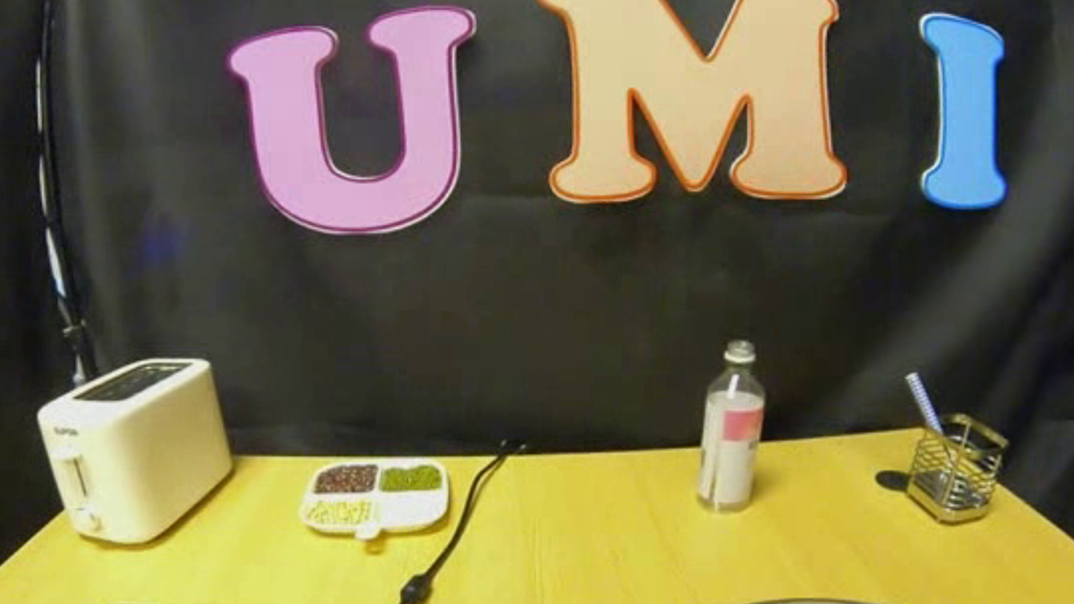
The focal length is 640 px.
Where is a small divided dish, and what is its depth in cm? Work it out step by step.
Position in the image: (375, 495)
Endpoints: (303, 499), (449, 499)
Apparent span = 449 - 303 = 146 px
Physical span ≈ 15.4 cm
Distance = focal length · physical span / apparent span = 640 · 15.4 / 146 = 67.5 cm
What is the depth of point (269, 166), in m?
0.68
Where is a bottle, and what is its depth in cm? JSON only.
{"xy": [738, 401], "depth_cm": 58.5}
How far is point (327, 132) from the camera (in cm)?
65.9
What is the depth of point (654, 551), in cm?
55.3
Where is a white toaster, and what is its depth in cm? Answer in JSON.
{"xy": [136, 435], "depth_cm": 55.9}
